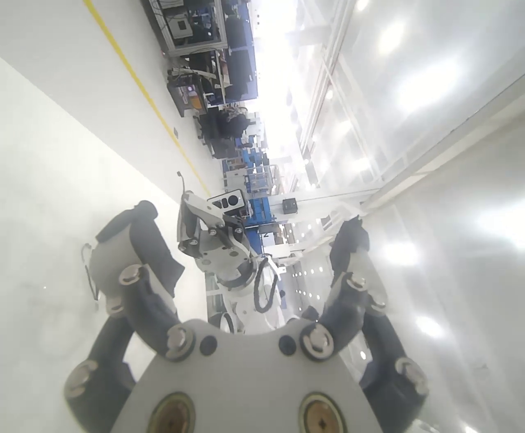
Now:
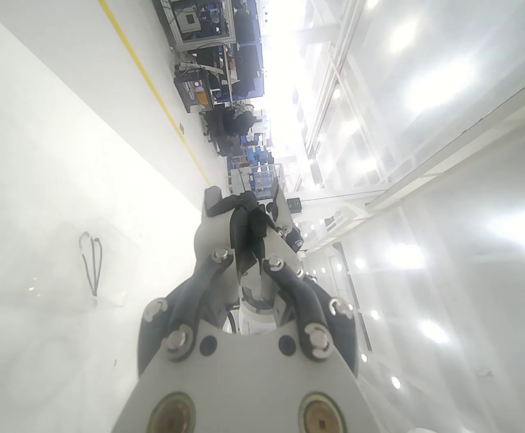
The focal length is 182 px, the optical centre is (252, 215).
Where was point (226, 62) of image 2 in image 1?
[218, 67]
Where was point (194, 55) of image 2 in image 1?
[187, 59]
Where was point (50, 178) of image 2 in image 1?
[53, 197]
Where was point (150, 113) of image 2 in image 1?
[144, 119]
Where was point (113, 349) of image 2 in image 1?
hidden
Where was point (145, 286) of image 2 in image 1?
hidden
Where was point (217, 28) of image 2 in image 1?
[209, 33]
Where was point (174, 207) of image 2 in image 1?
[168, 214]
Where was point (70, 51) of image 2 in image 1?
[64, 62]
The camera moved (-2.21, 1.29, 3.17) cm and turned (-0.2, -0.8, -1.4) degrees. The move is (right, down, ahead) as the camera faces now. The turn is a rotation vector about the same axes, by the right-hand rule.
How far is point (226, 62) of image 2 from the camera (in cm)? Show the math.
Match in image 1: (218, 67)
Lens distortion: small
Without the rotation = (218, 67) rotated by (0.2, 0.8, 1.4) degrees = (224, 66)
Shift in y = 66 − 62 = 4 px, too small to triangulate
Depth ≈ 255.2 cm
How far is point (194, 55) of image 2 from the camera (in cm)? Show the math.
Match in image 1: (187, 59)
Lens distortion: small
Without the rotation = (187, 59) rotated by (0.2, 0.8, 1.4) degrees = (193, 57)
Shift in y = 57 − 55 = 2 px, too small to triangulate
Depth ≈ 258.0 cm
